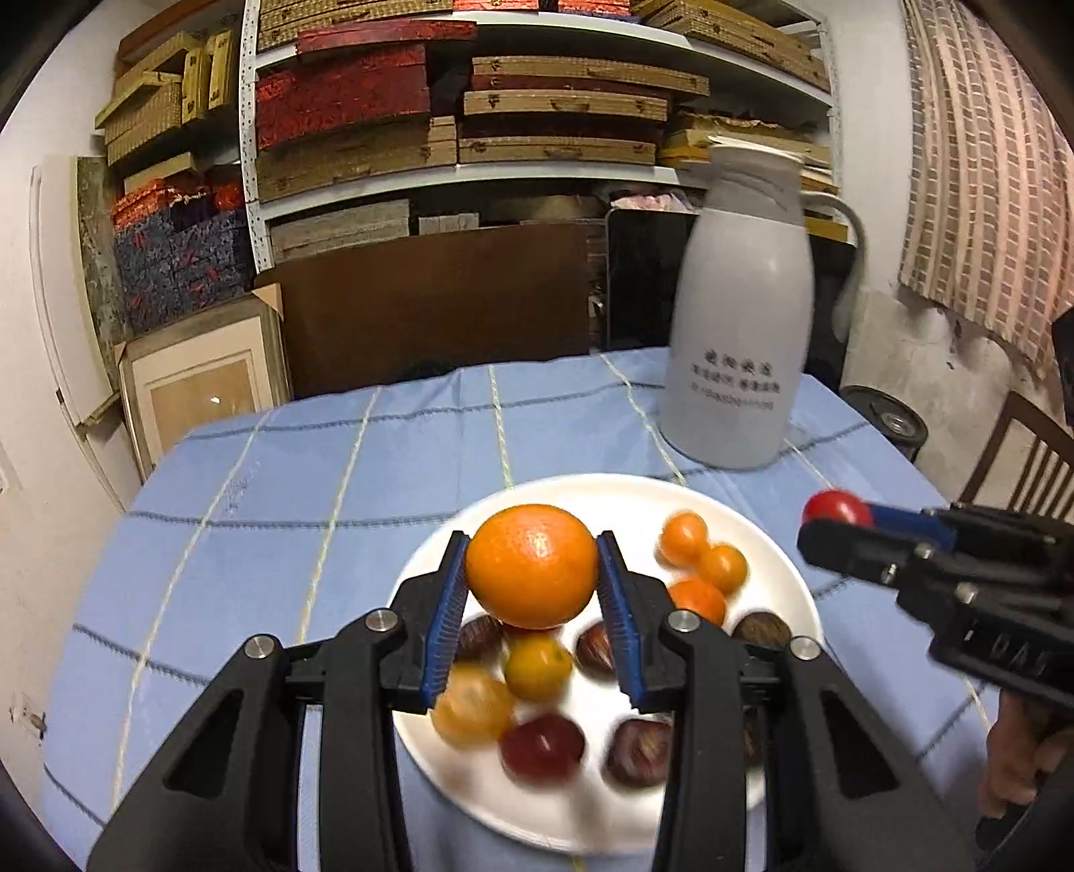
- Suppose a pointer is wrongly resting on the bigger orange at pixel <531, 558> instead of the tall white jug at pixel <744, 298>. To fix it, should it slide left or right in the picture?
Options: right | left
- right
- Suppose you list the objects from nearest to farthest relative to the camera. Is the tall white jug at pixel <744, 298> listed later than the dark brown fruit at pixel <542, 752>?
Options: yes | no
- yes
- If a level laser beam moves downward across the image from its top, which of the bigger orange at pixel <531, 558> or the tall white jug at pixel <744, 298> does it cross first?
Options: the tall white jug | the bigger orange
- the tall white jug
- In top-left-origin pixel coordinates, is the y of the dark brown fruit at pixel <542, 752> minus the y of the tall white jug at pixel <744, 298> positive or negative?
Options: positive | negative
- positive
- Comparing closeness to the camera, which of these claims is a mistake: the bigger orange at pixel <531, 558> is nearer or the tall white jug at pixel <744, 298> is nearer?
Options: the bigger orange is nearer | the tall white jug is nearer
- the tall white jug is nearer
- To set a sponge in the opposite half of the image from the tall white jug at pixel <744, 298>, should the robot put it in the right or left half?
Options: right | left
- left
